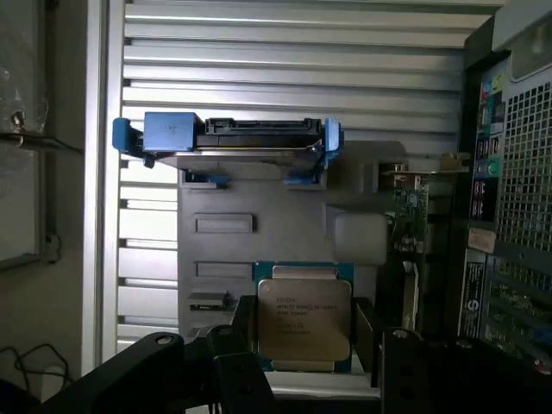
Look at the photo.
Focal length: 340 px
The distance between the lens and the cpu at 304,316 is 145 mm.
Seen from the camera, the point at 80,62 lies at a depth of 1131 mm.
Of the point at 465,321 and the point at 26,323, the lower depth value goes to the point at 465,321.
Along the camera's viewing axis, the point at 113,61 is 333 mm out.
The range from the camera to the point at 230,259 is 327 mm.
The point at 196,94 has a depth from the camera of 331 mm.
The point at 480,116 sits 295 mm from the camera.
